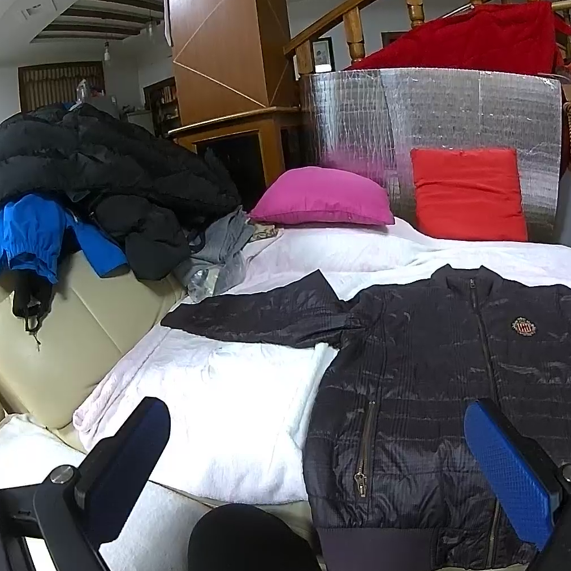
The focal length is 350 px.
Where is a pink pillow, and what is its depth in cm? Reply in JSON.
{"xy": [308, 193], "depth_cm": 95.4}
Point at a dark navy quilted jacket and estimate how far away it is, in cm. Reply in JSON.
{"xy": [399, 494], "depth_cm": 34.4}
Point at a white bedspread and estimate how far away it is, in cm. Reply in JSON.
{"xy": [239, 402], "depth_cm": 51.3}
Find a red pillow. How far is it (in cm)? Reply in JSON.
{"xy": [468, 190], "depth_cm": 108.5}
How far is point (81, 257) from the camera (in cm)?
66.2
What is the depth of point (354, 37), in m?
1.095
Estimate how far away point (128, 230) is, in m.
0.687
